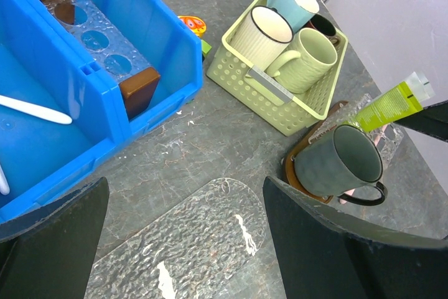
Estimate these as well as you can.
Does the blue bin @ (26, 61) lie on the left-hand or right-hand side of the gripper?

Should be left.

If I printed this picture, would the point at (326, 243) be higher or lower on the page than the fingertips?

In the picture, the point at (326, 243) appears lower than the fingertips.

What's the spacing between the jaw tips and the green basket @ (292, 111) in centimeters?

roughly 34.7 centimeters

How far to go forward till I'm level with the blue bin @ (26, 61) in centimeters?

22.8 centimeters along the approach axis.

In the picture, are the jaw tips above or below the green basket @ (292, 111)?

The jaw tips appear below the green basket @ (292, 111) in the picture.

